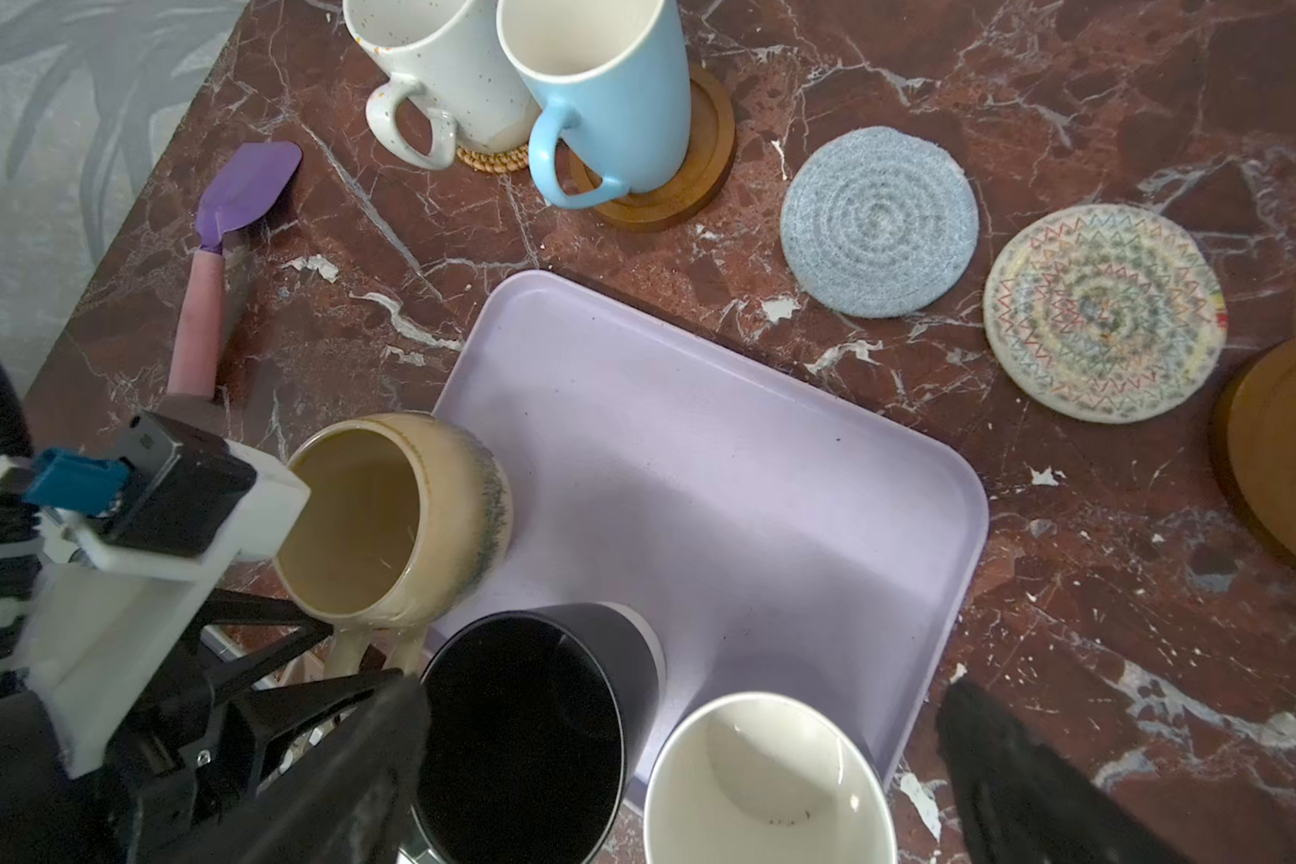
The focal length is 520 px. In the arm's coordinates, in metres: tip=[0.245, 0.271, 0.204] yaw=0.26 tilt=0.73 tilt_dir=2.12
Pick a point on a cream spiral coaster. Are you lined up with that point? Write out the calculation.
Cream spiral coaster: pixel (1105, 308)
Going straight down, the gripper lands at: (756, 590)
Error right in the image ≈ 0.180 m
Error up in the image ≈ 0.130 m
Image right, in the arm's axes = (cos(yaw), sin(yaw)) = (cos(0.26), sin(0.26)) = (0.966, 0.257)
Image up, in the arm's axes = (-sin(yaw), cos(yaw)) = (-0.257, 0.966)
Move = error right · image right + error up · image up = 0.180 · (0.966, 0.257) + 0.130 · (-0.257, 0.966) = (0.140, 0.172) m
Goal = tip + move = (0.245, 0.271) + (0.140, 0.172) = (0.385, 0.443) m
Length of the move = √(0.140² + 0.172²) = 0.222 m
Lined up (within 0.02 m)? 0.222 ≥ 0.02, so no
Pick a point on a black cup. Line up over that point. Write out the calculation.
Black cup: pixel (542, 682)
Going straight down, the gripper lands at: (756, 590)
Error right in the image ≈ -0.112 m
Error up in the image ≈ -0.045 m
Image right, in the arm's axes = (cos(yaw), sin(yaw)) = (cos(0.26), sin(0.26)) = (0.966, 0.257)
Image up, in the arm's axes = (-sin(yaw), cos(yaw)) = (-0.257, 0.966)
Move = error right · image right + error up · image up = -0.112 · (0.966, 0.257) + (-0.045) · (-0.257, 0.966) = (-0.097, -0.072) m
Goal = tip + move = (0.245, 0.271) + (-0.097, -0.072) = (0.148, 0.199) m
Length of the move = √((-0.097)² + (-0.072)²) = 0.121 m
Lined up already (within 0.02 m)? 0.121 ≥ 0.02, so no
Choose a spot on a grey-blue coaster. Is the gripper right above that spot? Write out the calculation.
Grey-blue coaster: pixel (880, 218)
Going straight down, the gripper lands at: (756, 590)
Error right in the image ≈ 0.079 m
Error up in the image ≈ 0.190 m
Image right, in the arm's axes = (cos(yaw), sin(yaw)) = (cos(0.26), sin(0.26)) = (0.966, 0.257)
Image up, in the arm's axes = (-sin(yaw), cos(yaw)) = (-0.257, 0.966)
Move = error right · image right + error up · image up = 0.079 · (0.966, 0.257) + 0.190 · (-0.257, 0.966) = (0.027, 0.204) m
Goal = tip + move = (0.245, 0.271) + (0.027, 0.204) = (0.272, 0.475) m
Length of the move = √(0.027² + 0.204²) = 0.206 m
Lined up (within 0.02 m)? 0.206 ≥ 0.02, so no
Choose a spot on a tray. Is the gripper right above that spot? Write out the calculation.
Tray: pixel (721, 500)
Going straight down, the gripper lands at: (756, 590)
Error right in the image ≈ -0.017 m
Error up in the image ≈ 0.044 m
Image right, in the arm's axes = (cos(yaw), sin(yaw)) = (cos(0.26), sin(0.26)) = (0.966, 0.257)
Image up, in the arm's axes = (-sin(yaw), cos(yaw)) = (-0.257, 0.966)
Move = error right · image right + error up · image up = -0.017 · (0.966, 0.257) + 0.044 · (-0.257, 0.966) = (-0.028, 0.038) m
Goal = tip + move = (0.245, 0.271) + (-0.028, 0.038) = (0.217, 0.309) m
Length of the move = √((-0.028)² + 0.038²) = 0.047 m
Lined up (within 0.02 m)? 0.047 ≥ 0.02, so no
